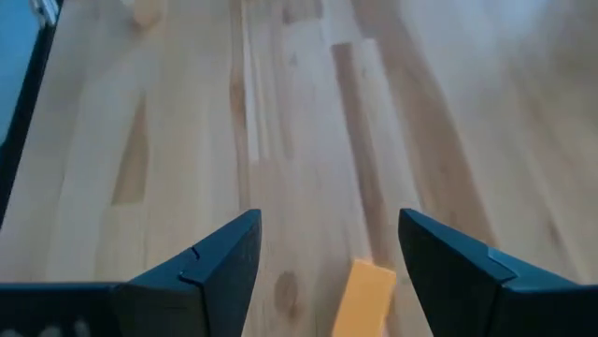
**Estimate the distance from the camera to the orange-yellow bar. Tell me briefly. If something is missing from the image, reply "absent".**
Its depth is about 7.9 inches.

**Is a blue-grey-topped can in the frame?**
no

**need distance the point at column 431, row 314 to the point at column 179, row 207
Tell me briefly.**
Best guess: 8.7 inches.

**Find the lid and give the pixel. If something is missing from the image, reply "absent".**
absent

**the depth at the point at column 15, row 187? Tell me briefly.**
Roughly 11.0 inches.

